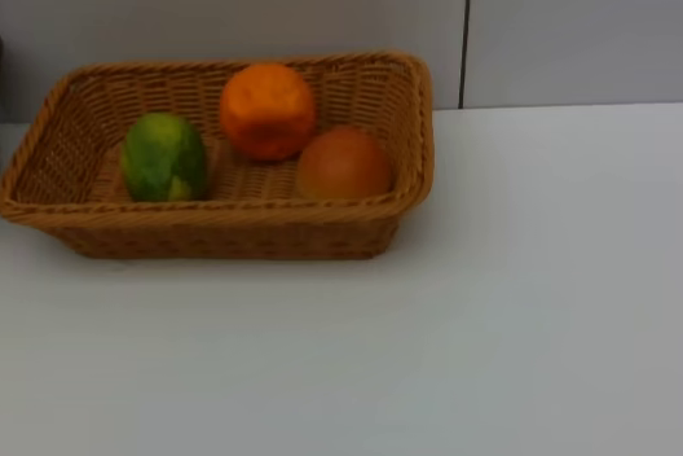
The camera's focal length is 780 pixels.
Suppose a robot must pull the tan basket located at <62, 187>, not push it, so it lines up with the image centre. Which side of the tan basket located at <62, 187> should the gripper hold, right or left? Right
Would a gripper starting at the right edge of the image have less or more risk of hitting the tan basket located at <62, 187> than one at the left edge? Less
